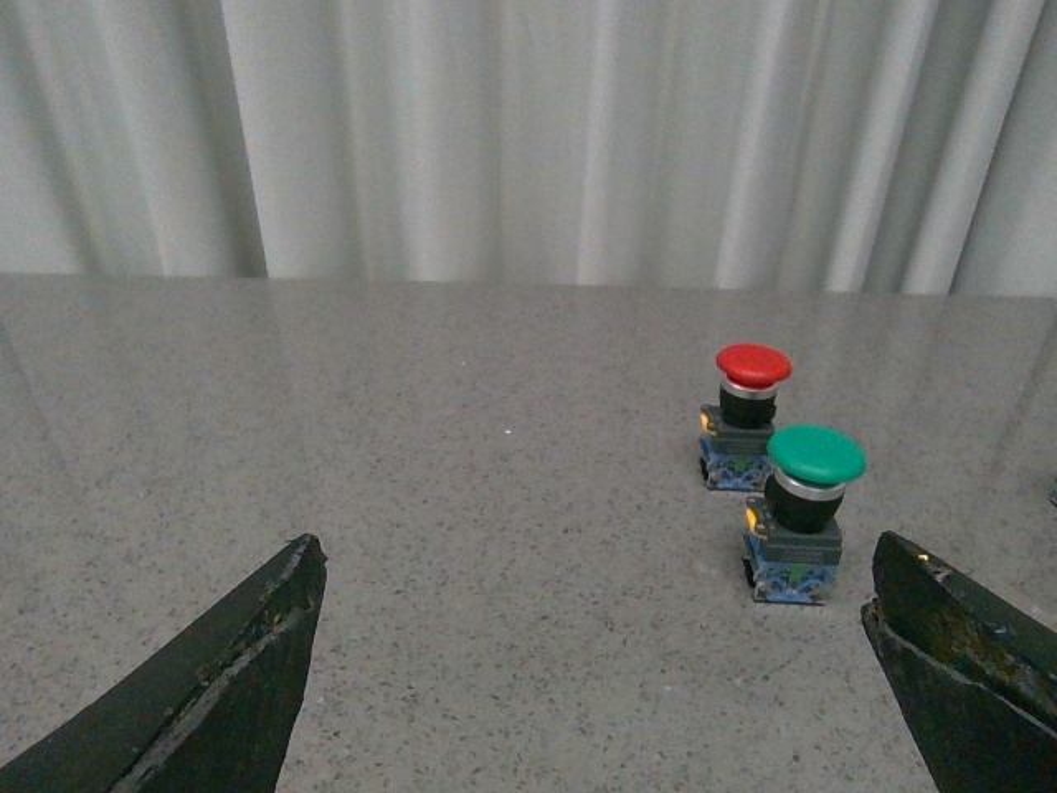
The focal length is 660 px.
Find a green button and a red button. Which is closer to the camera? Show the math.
Green button: pixel (816, 455), depth: about 25.8 cm
Red button: pixel (750, 364), depth: about 34.2 cm
Depths: 25.8 < 34.2
Answer: green button
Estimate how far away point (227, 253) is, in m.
0.679
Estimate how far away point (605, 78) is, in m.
0.569
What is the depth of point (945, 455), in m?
0.402
